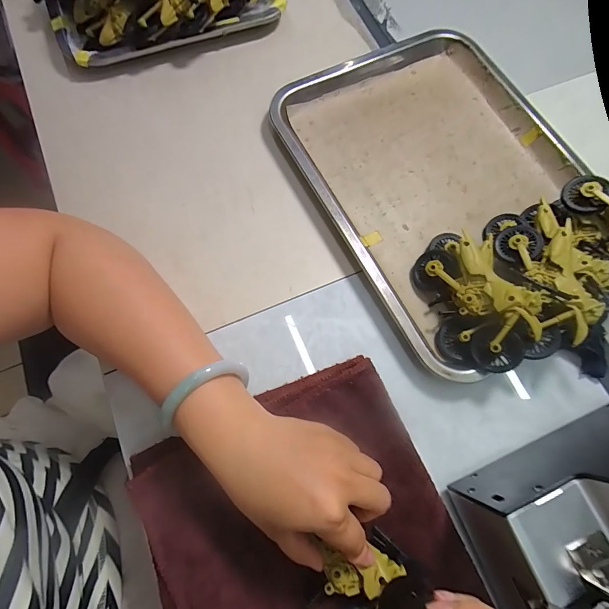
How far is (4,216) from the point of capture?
0.727 feet

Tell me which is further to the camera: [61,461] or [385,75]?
[385,75]

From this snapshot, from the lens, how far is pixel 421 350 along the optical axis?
281mm

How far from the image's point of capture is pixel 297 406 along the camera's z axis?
0.891 ft

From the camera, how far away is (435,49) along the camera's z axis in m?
0.396

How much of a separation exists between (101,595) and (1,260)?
277 millimetres

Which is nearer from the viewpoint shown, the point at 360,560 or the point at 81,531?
the point at 360,560

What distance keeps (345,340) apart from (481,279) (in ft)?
0.410

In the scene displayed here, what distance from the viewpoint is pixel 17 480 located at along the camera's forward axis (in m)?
0.216

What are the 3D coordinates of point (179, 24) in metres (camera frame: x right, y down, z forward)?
(-0.132, -0.297, 0.354)

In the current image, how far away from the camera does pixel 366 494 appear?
0.215 metres

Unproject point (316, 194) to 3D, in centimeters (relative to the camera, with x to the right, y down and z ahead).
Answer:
(1.2, -10.6, 32.4)

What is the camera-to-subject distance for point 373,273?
30.0 cm

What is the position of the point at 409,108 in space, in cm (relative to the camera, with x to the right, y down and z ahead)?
(11.8, -22.1, 37.7)

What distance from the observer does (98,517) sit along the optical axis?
30.1 centimetres

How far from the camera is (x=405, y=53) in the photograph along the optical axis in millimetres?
388

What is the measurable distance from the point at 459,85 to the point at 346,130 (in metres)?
0.153

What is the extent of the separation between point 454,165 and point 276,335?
0.262 metres

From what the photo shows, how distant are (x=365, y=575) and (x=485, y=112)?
0.466 metres

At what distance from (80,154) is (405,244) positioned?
0.373 metres

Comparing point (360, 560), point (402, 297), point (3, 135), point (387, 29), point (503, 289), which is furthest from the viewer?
point (3, 135)

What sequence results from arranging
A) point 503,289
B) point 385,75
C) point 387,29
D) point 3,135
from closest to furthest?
point 503,289
point 385,75
point 387,29
point 3,135

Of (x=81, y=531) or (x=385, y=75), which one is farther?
(x=385, y=75)
